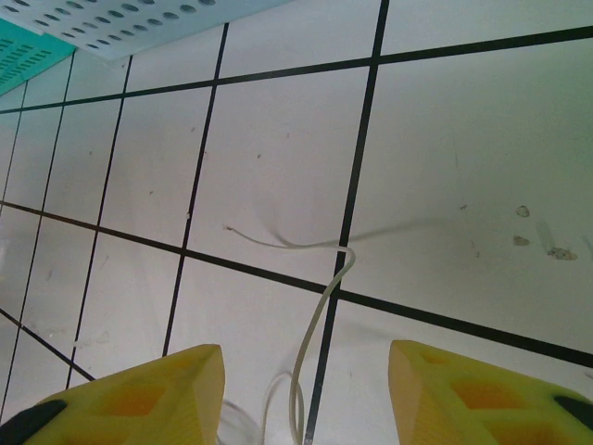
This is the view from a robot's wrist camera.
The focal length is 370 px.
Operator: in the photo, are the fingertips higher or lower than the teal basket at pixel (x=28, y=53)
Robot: Lower
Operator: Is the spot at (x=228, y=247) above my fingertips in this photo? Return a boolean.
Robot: True
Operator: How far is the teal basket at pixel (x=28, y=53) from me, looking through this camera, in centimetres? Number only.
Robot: 31.0
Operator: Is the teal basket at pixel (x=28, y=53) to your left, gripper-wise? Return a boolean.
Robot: True
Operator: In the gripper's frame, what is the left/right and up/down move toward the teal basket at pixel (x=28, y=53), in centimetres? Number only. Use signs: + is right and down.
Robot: -23.2, -6.6
